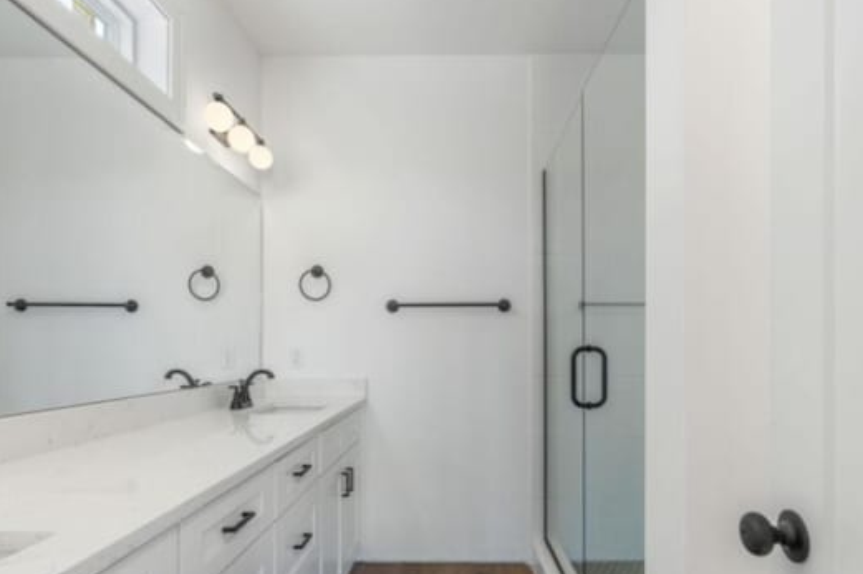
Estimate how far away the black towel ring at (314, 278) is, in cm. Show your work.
Endpoints: (314, 264), (315, 302)
Physical span: about 20.1 cm
Span in pixels = sqrt((315 - 314)^2 + (302 - 264)^2) = 38 px
Focal length: about 470 px
Distance = focal length * physical span / span in pixels = 470 * 20.1 / 38 = 248.6 cm
